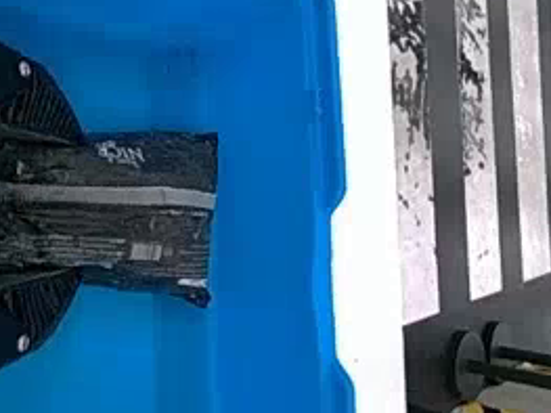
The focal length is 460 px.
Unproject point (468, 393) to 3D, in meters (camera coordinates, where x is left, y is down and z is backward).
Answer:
(-0.889, 0.869, -2.205)

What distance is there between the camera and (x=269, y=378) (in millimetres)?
229

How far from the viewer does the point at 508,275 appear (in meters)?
2.709

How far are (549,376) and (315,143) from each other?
7.325ft

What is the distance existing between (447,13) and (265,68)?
239.0 cm

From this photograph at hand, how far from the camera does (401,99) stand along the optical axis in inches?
76.37

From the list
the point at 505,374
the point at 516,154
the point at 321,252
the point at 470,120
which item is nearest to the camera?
the point at 321,252

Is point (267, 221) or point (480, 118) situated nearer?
point (267, 221)

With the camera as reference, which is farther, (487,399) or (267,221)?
(487,399)

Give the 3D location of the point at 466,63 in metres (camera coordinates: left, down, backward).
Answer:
(-0.963, -0.729, -2.416)

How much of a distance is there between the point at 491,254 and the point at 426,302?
74.0 centimetres

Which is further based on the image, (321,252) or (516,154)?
(516,154)

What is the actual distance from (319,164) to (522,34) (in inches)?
134.66

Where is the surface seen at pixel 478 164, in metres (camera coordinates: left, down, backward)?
(-1.048, -0.219, -2.477)

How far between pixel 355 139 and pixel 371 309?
134 millimetres

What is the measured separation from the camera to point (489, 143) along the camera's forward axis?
8.507ft

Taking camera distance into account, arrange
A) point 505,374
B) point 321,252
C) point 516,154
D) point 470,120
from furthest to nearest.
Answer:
1. point 516,154
2. point 470,120
3. point 505,374
4. point 321,252

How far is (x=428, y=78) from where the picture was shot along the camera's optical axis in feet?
6.949

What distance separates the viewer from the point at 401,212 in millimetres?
1902

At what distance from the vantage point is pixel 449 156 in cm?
223.4

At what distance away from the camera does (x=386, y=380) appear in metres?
0.380

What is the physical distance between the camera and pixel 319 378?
218 mm
